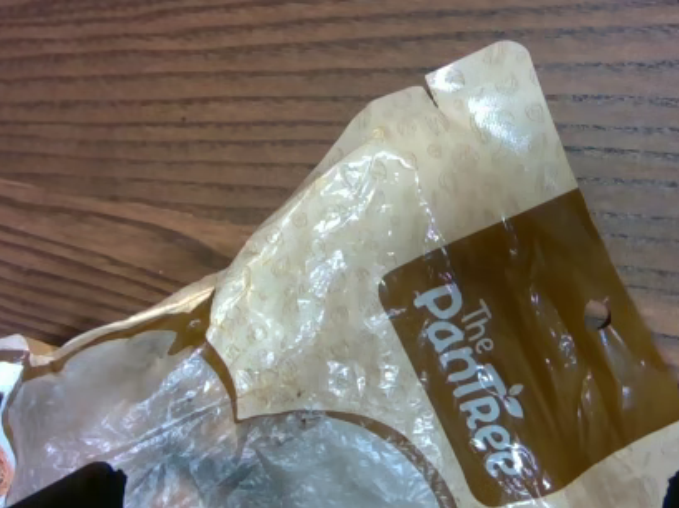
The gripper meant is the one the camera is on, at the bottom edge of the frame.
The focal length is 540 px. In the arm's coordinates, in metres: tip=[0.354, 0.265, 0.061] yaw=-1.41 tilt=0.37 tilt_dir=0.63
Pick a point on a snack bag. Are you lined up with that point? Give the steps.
Snack bag: pixel (387, 417)
Spot straight below the gripper: (443, 401)
Gap right in the picture ≈ -0.015 m
Gap up in the picture ≈ -0.006 m
Picture right, in the arm's axes = (cos(yaw), sin(yaw)) = (cos(-1.41), sin(-1.41)) = (0.160, -0.987)
Picture up, in the arm's axes = (-sin(yaw), cos(yaw)) = (0.987, 0.160)
Move = gap right * picture right + gap up * picture up = -0.015 * (0.160, -0.987) + (-0.006) * (0.987, 0.160) = (-0.008, 0.014) m
New position = tip + move = (0.354, 0.265) + (-0.008, 0.014) = (0.346, 0.279) m
Length of the move = sqrt((-0.008)^2 + 0.014^2) = 0.016 m
Lined up (within 0.02 m)? 0.016 < 0.02, so yes
